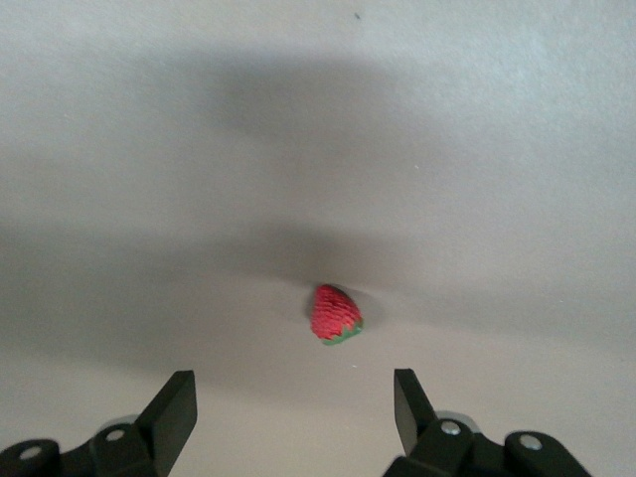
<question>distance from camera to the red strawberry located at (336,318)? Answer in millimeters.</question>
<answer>roughly 238 mm</answer>
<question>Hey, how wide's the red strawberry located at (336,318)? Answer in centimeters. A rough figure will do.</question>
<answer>roughly 3 cm</answer>
